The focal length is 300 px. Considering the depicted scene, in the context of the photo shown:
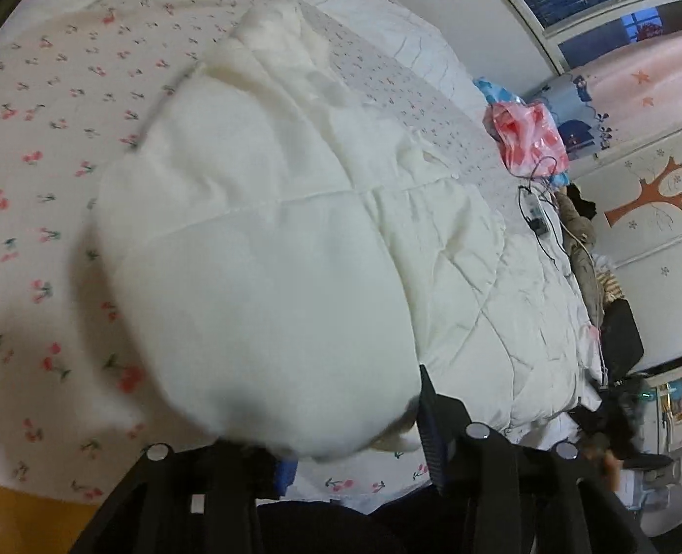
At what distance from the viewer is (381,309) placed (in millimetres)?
111

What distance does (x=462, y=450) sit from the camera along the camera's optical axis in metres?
0.071

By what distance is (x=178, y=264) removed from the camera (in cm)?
8.2

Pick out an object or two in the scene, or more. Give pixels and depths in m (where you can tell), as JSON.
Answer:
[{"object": "white quilted duvet", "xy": [508, 286]}, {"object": "cherry-print bed sheet", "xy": [31, 168]}, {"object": "white padded garment", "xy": [262, 247], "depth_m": 0.096}, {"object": "tree-decorated wardrobe", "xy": [655, 193]}, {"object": "pink plastic bag", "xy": [528, 134], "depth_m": 0.789}]

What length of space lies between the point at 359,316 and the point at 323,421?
0.038 m

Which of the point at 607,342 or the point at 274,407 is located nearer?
the point at 274,407

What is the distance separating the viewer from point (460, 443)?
0.073m

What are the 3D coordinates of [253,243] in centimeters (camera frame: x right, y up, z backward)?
(-2.8, 1.1, -9.5)

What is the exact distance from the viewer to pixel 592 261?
865mm

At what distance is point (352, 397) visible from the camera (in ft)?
0.300

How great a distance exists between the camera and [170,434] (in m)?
0.114

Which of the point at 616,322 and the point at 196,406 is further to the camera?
the point at 616,322

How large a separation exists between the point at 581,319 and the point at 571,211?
1.418ft

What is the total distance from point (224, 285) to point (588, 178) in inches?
82.15

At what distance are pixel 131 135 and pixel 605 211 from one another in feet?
6.527

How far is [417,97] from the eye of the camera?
1.751 feet

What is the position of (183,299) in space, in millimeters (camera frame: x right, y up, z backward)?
(-46, -6, -79)

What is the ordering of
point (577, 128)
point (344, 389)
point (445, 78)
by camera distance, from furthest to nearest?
1. point (577, 128)
2. point (445, 78)
3. point (344, 389)
